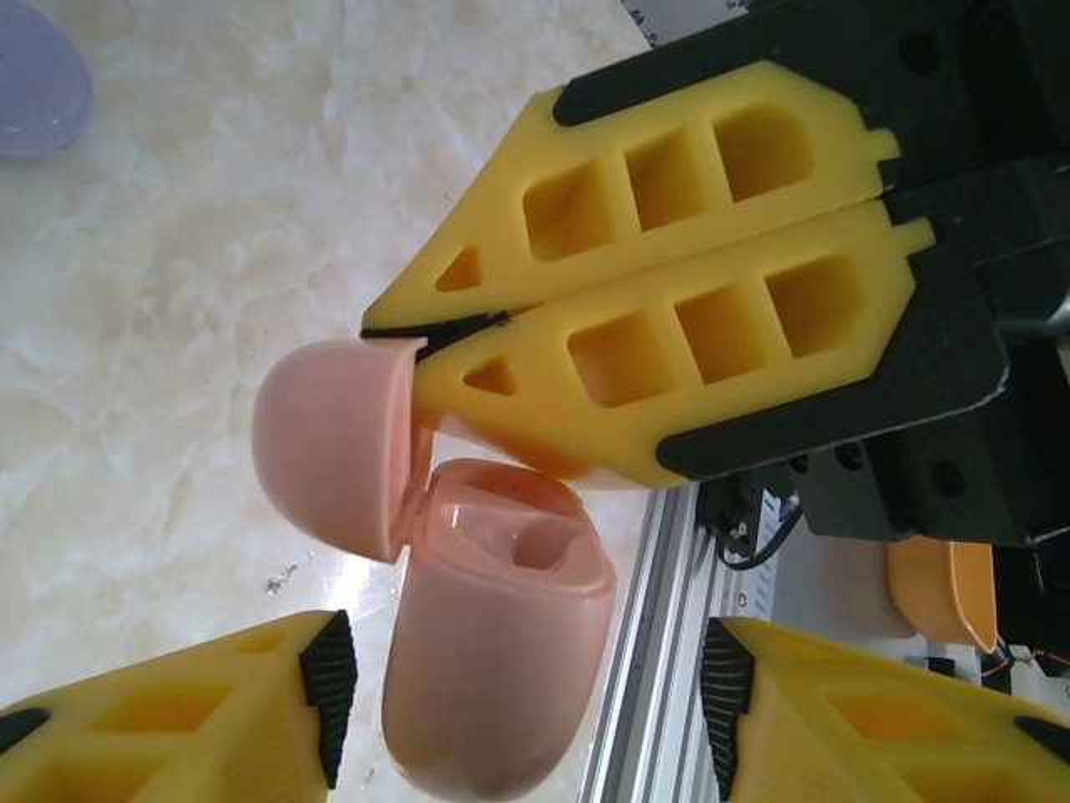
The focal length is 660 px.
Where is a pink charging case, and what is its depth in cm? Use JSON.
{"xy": [510, 581], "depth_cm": 6.2}
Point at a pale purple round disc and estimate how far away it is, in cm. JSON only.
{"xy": [45, 91], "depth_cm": 19.7}
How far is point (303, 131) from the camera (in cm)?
28.1
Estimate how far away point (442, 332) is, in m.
0.080
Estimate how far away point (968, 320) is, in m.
0.073
